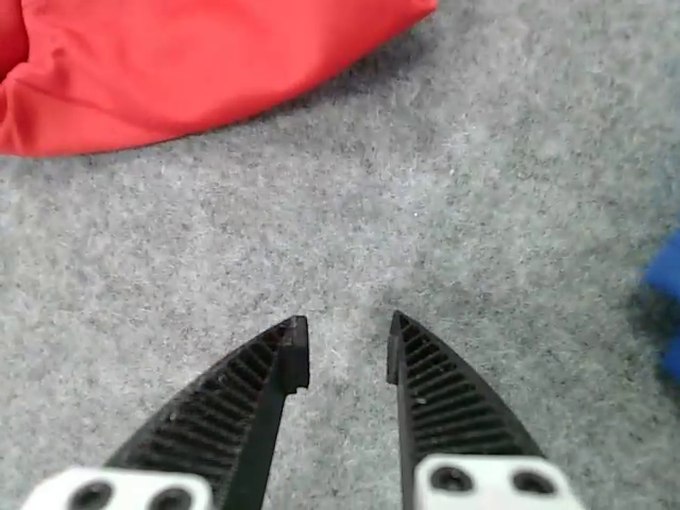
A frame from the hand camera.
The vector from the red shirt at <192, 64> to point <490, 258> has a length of 4.3 inches.
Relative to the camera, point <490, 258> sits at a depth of 5.9 inches.
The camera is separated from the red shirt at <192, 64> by 5.7 inches.
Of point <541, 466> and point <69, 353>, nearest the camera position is point <541, 466>.
